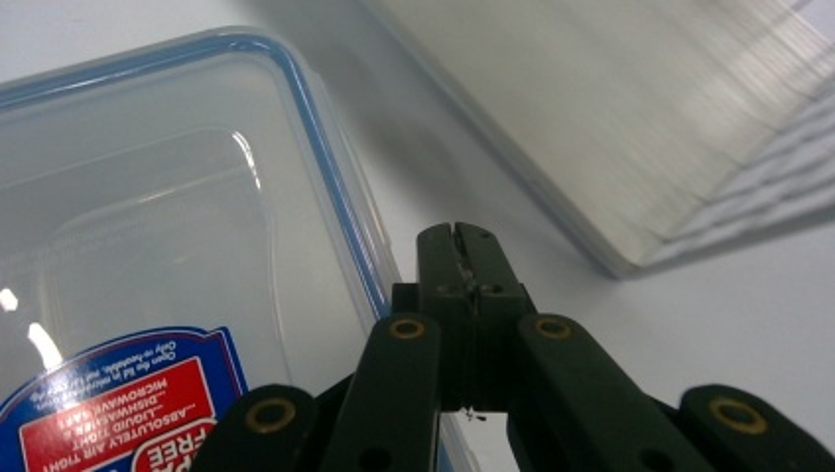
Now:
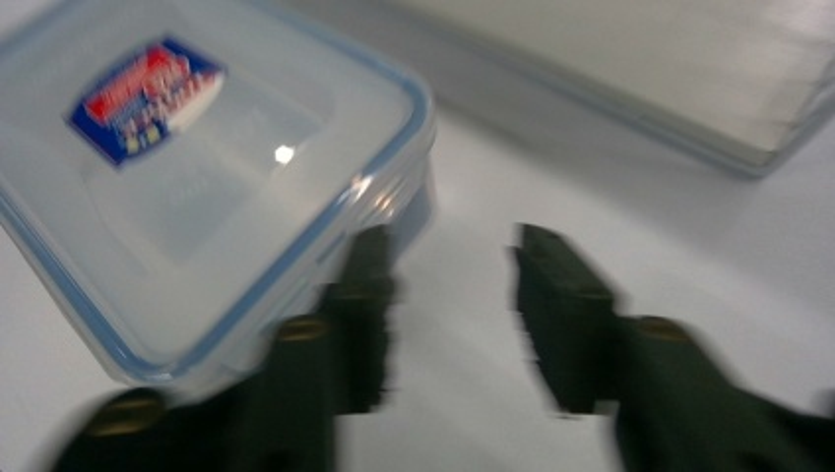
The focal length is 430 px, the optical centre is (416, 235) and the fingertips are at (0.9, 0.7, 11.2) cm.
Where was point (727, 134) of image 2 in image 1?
[602, 232]
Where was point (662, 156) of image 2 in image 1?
[538, 230]
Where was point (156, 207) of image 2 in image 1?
out of view
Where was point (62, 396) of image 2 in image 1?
out of view
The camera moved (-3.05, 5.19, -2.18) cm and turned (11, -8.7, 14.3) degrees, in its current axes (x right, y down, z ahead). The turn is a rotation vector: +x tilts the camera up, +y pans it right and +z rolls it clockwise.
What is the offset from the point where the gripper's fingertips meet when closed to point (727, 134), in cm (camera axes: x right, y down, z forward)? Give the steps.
Match in image 1: (602, 232)
Lens distortion: small
With the camera's turn undone = (602, 232) rotated by (-11, 8.7, -14.3) degrees = (690, 259)
Disparity in y = 259 - 134 = 125 px
Pixels from centre = 259 - 235 = 24 px
Depth = (focal length * move down - pixels from centre * move ahead) / disparity = (430 * 5.19 - 24 * (-2.18)) / 125 = (2231.7 - (-52.32)) / 125 = 2284.02 / 125 = 18.3 cm
Right of the camera = (x - centre x) * depth / focal length = (727 - 416) * 18.3 / 430 = 13.2 cm
Down from the camera = (y - centre y) * depth / focal length = (134 - 235) * 18.3 / 430 = -4.3 cm
Offset = (right, down, depth) - fingertips = (13.2, -4.3, 18.3) - (0.9, 0.7, 11.2) = (12.3, -5.0, 7.1) cm
Would the fingertips close on that exact spot? no
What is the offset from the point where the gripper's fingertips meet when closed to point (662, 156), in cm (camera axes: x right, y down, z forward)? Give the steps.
Match in image 1: (538, 230)
Lens distortion: small
With the camera's turn undone = (538, 230) rotated by (-11, 8.7, -14.3) degrees = (619, 274)
Disparity in y = 274 - 156 = 118 px
Pixels from centre = 274 - 235 = 39 px
Depth = (focal length * move down - pixels from centre * move ahead) / disparity = (430 * 5.19 - 39 * (-2.18)) / 118 = (2231.7 - (-85.02)) / 118 = 2316.72 / 118 = 19.6 cm
Right of the camera ~ 11.3 cm
Down from the camera ~ -3.7 cm
Offset = (right, down, depth) - fingertips = (11.3, -3.7, 19.6) - (0.9, 0.7, 11.2) = (10.4, -4.4, 8.4) cm
Would the fingertips close on that exact spot? no
